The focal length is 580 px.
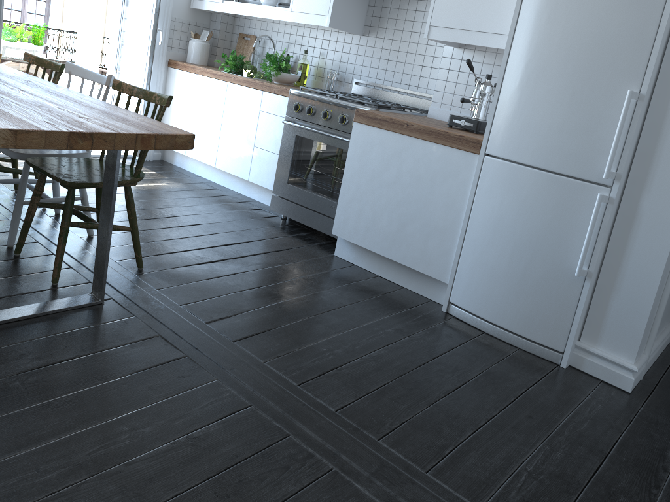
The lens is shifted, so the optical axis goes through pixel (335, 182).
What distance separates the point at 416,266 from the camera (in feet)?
9.78

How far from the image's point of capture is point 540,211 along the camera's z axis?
253 cm

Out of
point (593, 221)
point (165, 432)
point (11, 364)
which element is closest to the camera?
point (165, 432)

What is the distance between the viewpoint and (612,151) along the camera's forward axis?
232cm

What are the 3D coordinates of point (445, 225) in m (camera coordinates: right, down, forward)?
(0.55, 0.21, 2.87)

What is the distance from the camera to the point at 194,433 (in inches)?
64.7

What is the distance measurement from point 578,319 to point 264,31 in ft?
11.3

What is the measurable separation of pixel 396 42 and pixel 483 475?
295 cm

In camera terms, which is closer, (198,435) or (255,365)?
(198,435)

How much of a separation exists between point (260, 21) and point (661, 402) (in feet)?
12.8

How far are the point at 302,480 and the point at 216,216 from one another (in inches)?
93.3

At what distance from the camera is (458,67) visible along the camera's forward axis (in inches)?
140

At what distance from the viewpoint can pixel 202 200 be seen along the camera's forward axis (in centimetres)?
404

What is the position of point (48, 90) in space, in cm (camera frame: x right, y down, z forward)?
(-137, -44, 276)

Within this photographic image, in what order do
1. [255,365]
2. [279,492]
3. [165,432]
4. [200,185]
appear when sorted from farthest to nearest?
[200,185] → [255,365] → [165,432] → [279,492]

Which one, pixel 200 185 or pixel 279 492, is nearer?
pixel 279 492

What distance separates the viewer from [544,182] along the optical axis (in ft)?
8.26

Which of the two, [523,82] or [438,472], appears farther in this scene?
[523,82]

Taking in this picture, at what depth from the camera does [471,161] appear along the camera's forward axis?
2.77m

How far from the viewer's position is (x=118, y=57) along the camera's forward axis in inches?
611

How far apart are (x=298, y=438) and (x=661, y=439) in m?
1.36

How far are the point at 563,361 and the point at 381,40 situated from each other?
8.10 ft

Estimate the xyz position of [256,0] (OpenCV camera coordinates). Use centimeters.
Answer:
(-61, -142, 449)
